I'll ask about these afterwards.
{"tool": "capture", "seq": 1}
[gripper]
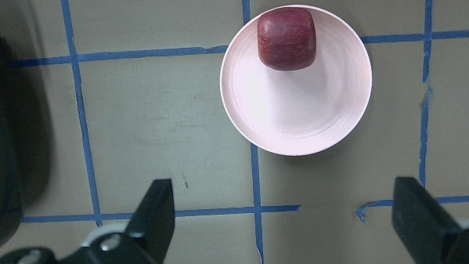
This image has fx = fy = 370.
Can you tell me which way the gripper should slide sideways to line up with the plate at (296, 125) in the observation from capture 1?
Right.

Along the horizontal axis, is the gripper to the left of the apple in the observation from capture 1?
Yes.

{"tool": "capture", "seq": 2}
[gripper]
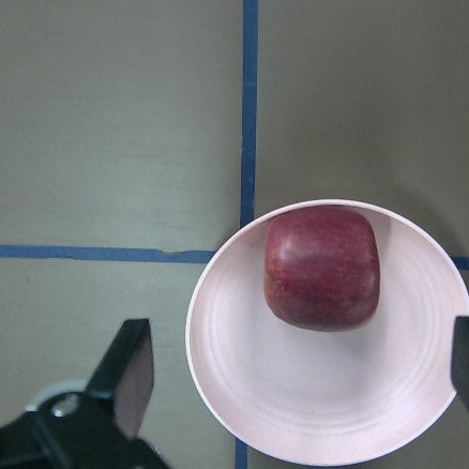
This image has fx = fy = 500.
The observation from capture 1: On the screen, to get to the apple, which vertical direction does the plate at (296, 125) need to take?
Up.

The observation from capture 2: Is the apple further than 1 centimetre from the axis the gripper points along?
Yes.

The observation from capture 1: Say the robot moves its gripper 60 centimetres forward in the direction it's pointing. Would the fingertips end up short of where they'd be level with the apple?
No.

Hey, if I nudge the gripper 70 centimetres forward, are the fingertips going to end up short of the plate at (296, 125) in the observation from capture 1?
No.

